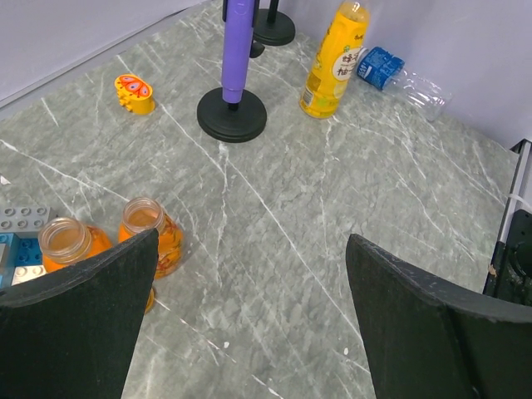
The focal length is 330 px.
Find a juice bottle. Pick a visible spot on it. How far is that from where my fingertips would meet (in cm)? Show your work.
Where the fingertips would meet: pixel (251, 240), depth ~ 14.9 cm
Juice bottle: pixel (69, 241), depth ~ 29.8 cm
Ahead = object depth - fingertip depth = 29.8 - 14.9 = 14.9 cm
Right of the fingertips ~ -17.5 cm
Down from the fingertips ~ 1.9 cm
Total distance = sqrt(ahead**2 + right**2 + down**2) = sqrt(14.9**2 + (-17.5)**2 + 1.9**2) = 23.1 cm
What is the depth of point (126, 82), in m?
0.502
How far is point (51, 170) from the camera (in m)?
0.441
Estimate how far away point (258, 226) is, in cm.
45.1
